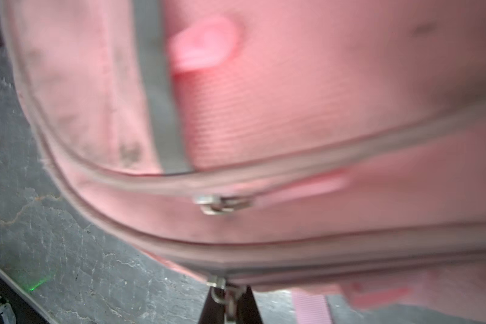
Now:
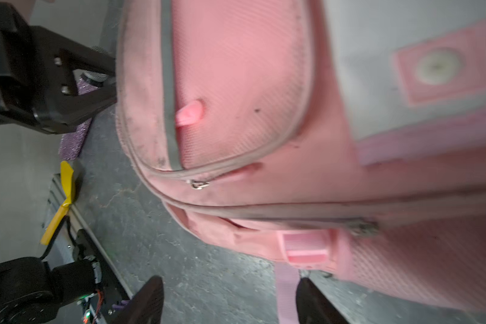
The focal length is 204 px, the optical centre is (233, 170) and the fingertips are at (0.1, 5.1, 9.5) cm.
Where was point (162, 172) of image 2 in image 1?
[131, 178]
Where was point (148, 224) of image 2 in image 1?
[88, 241]
